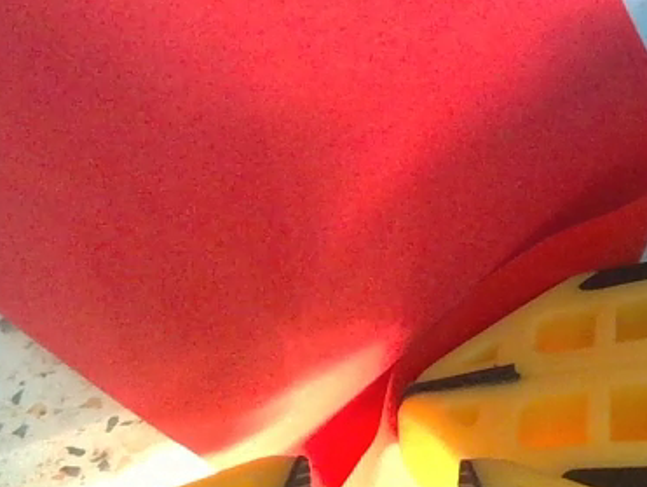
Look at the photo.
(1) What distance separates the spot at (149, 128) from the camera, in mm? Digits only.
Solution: 86
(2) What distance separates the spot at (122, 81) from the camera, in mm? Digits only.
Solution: 83
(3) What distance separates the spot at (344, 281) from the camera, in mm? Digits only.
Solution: 105
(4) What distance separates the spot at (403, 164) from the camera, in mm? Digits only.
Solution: 103
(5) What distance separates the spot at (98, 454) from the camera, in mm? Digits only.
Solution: 98
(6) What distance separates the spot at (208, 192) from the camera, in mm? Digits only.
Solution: 92
